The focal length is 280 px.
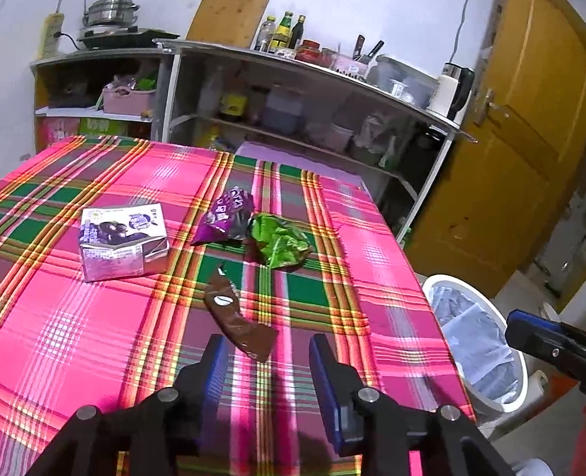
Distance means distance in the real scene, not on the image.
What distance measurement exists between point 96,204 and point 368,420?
314mm

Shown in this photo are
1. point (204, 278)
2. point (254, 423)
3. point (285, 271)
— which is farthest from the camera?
point (285, 271)

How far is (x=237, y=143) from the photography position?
125.5cm

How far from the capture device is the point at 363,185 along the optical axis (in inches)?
44.55

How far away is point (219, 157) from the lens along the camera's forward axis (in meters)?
0.434

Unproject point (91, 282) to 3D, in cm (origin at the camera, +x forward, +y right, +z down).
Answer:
(17.2, -15.5, 3.0)

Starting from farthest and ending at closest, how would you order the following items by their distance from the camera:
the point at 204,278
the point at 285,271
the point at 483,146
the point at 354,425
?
the point at 483,146 → the point at 285,271 → the point at 204,278 → the point at 354,425

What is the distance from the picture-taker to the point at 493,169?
1.018 m

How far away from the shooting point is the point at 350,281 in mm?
270

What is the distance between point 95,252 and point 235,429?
14.9 cm

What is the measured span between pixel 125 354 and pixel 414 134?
1.447m

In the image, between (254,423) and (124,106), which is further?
(124,106)

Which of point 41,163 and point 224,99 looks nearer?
point 41,163

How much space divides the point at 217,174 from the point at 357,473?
15.03 inches

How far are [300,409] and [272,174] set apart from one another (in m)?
0.353

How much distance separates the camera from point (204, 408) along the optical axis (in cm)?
6.9

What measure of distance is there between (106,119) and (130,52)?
12.58 inches

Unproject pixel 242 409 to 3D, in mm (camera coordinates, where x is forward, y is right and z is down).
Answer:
(139, -28, 99)

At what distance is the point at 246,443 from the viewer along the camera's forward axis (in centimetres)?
12.1

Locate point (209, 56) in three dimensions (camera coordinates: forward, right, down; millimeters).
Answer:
(982, -335, -797)

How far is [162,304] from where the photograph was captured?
7.15 inches

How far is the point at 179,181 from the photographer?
338 mm
